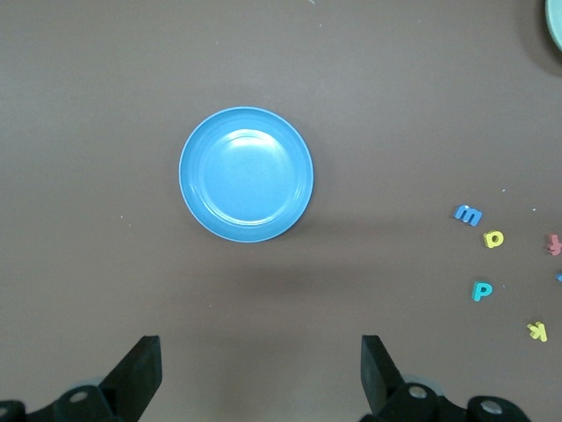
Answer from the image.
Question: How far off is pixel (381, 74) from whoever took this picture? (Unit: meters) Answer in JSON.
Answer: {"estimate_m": 0.488}

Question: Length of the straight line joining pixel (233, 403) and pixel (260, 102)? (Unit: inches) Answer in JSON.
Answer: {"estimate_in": 20.1}

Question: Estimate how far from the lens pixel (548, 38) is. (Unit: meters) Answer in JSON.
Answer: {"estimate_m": 0.471}

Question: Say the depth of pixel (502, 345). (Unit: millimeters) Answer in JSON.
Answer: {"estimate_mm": 557}

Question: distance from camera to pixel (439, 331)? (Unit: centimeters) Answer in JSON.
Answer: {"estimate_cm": 55.6}

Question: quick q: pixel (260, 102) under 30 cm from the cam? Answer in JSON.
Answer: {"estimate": false}

